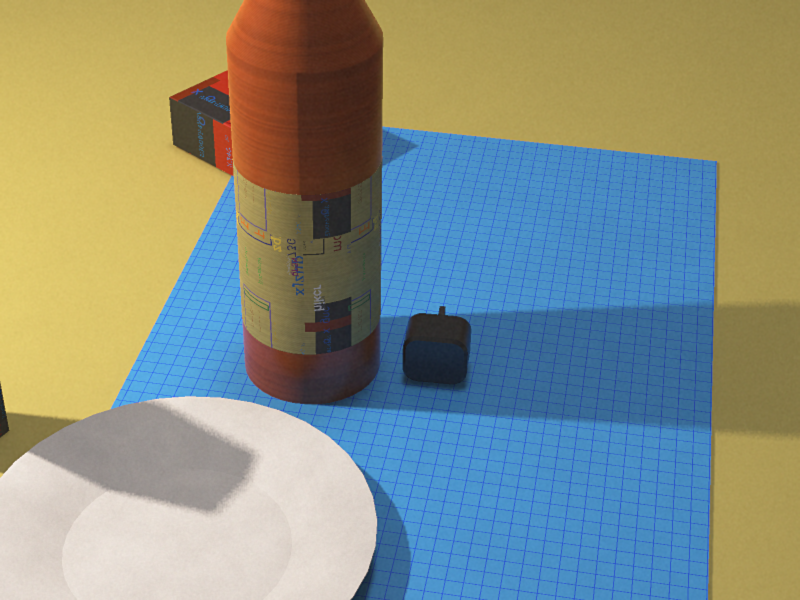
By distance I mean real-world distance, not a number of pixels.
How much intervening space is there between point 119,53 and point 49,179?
8.39 inches

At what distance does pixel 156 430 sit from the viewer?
0.90 metres

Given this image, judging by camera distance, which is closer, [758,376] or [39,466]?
[39,466]

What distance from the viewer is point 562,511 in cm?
86.9

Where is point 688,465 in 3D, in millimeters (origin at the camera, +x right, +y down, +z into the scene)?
(173, 99, 902)

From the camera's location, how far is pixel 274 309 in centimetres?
90.4

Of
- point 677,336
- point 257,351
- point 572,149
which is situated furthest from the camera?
point 572,149

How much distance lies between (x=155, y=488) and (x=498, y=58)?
0.61 metres

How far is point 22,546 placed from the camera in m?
0.82

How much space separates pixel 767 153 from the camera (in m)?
1.21

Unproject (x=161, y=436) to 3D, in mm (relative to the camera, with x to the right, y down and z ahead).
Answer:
(-143, 82, 898)

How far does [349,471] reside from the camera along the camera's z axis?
0.87 metres

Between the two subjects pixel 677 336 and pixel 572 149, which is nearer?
pixel 677 336

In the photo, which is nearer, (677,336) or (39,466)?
(39,466)

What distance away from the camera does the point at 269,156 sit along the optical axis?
2.759 feet

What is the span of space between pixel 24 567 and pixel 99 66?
1.995 feet

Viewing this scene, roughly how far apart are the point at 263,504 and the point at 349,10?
284 millimetres

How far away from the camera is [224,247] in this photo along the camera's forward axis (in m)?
1.08

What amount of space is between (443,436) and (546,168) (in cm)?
33.0

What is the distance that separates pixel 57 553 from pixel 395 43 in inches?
26.26

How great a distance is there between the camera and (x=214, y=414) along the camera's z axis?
0.91 metres

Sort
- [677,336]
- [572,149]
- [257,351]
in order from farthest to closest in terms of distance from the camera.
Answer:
[572,149] > [677,336] > [257,351]

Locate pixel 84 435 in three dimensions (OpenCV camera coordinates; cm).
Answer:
(-18.7, 8.0, 89.0)
